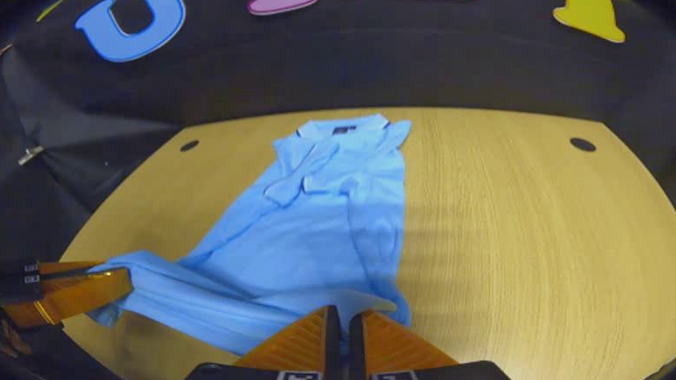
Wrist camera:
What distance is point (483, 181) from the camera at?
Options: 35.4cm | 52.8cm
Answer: 35.4cm
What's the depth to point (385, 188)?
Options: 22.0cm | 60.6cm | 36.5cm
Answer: 36.5cm
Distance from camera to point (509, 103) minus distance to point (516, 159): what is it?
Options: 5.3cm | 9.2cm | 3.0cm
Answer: 9.2cm
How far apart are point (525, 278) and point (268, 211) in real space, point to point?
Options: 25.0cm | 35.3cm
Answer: 35.3cm
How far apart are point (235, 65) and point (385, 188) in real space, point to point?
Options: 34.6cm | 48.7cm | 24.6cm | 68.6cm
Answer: 48.7cm
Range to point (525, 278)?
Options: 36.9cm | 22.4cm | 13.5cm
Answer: 22.4cm
